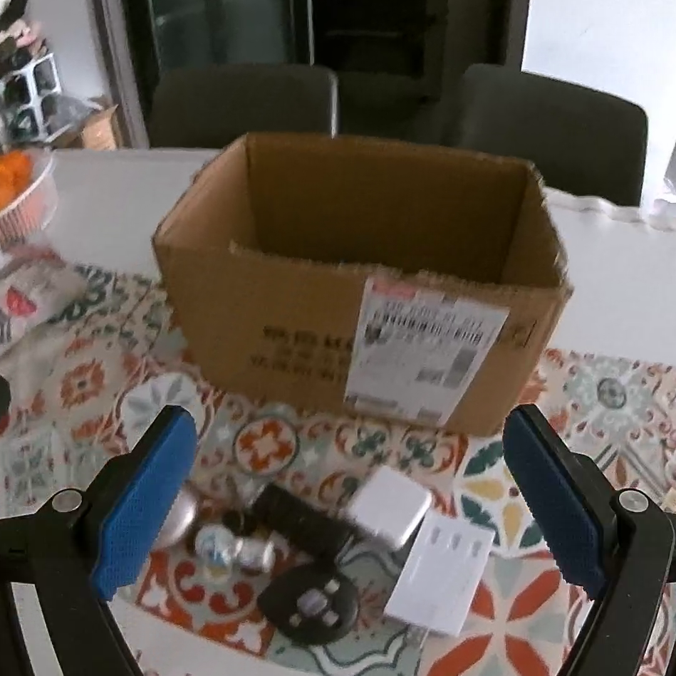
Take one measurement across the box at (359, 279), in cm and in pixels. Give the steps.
Actual span: about 20.5 cm
Opposite edges: (339, 411), (382, 140)
Span in pixels = sqrt((382 - 339)^2 + (411 - 140)^2) = 274 px
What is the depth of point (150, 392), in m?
0.342
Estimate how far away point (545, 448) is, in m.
0.091
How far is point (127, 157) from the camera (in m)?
0.682
